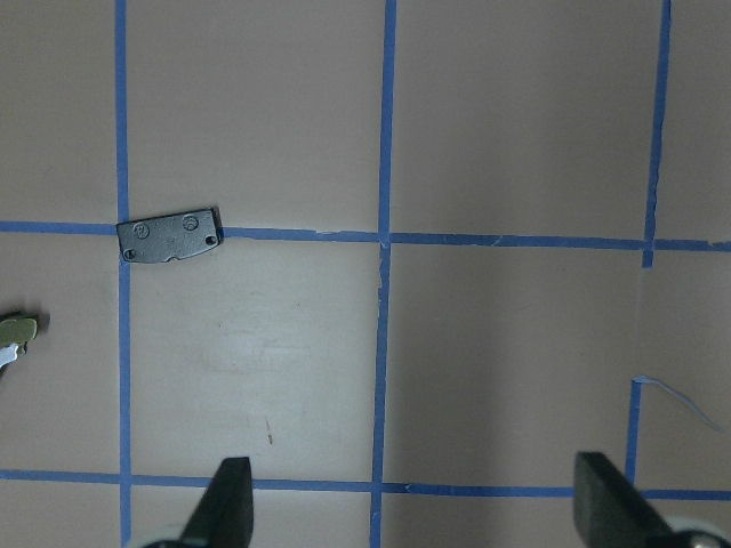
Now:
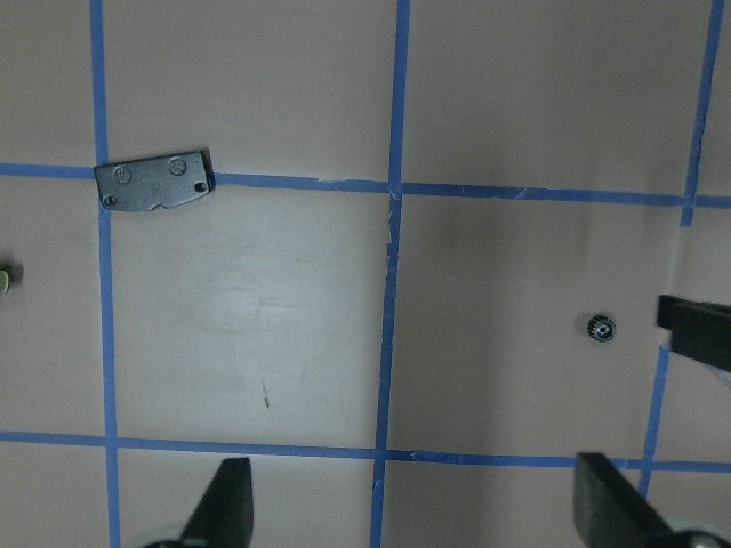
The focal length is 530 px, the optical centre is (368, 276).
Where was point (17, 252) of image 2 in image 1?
[45, 302]
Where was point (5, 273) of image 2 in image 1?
[33, 321]
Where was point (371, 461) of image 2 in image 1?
[368, 494]
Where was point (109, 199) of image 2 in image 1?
[129, 252]
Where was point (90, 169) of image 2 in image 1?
[113, 226]
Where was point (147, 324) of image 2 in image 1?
[161, 366]
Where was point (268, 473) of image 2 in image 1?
[271, 507]
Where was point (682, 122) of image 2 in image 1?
[638, 176]
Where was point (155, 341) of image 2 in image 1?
[168, 382]
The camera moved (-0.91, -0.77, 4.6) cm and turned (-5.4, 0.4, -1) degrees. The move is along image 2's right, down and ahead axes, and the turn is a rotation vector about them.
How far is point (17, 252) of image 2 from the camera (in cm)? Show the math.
Match in image 1: (45, 302)
Lens distortion: small
Without the rotation = (45, 302) rotated by (5.4, -0.4, 1) degrees = (40, 246)
Shift in x = 40 − 17 = 23 px
Pixels from centre = 40 − 368 = -328 px
Depth = (focal length × move right − pixels from centre × move ahead) ÷ shift = (530 × (-0.91) − (-328) × 4.6) ÷ 23 = (-482.3 − (-1508.8)) ÷ 23 = 1026.5 ÷ 23 = 44.6 cm
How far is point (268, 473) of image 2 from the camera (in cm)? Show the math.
Match in image 1: (271, 507)
Lens distortion: small
Without the rotation = (271, 507) rotated by (5.4, -0.4, 1) degrees = (267, 448)
Shift in y = 448 − 473 = -25 px
Pixels from centre = 448 − 276 = 172 px
Depth = (focal length × move down − pixels from centre × move ahead) ÷ shift = (530 × (-0.77) − 172 × 4.6) ÷ (-25) = (-408.1 − 791.2) ÷ (-25) = -1199.3 ÷ (-25) = 48.0 cm
